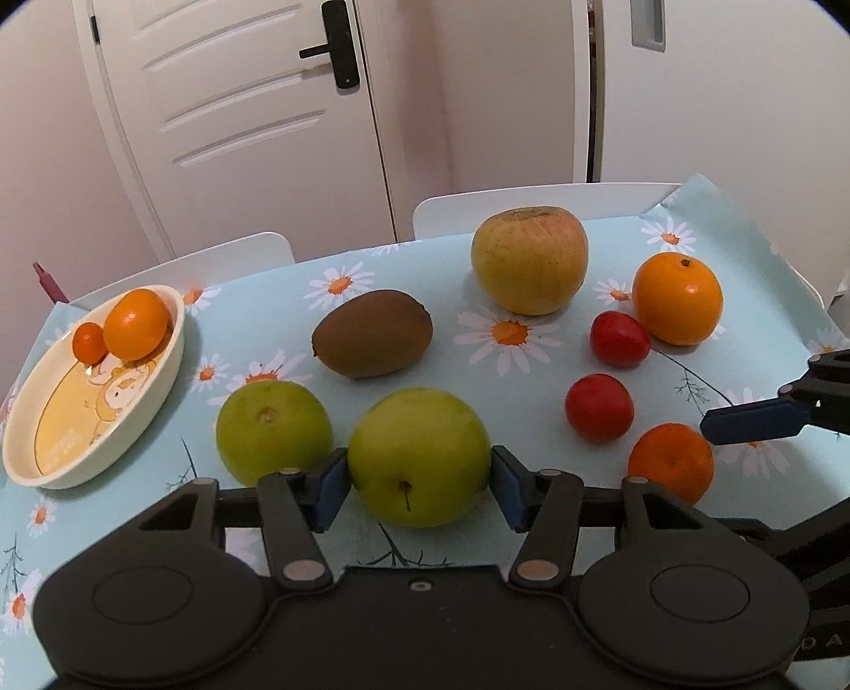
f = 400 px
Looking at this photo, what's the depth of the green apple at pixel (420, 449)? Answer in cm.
12.4
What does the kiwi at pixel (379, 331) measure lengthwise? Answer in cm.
6.4
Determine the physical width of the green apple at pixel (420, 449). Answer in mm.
49
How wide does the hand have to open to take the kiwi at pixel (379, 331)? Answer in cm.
4.5
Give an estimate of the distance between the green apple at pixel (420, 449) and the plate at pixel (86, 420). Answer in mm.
260
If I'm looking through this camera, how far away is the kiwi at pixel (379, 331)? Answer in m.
0.198
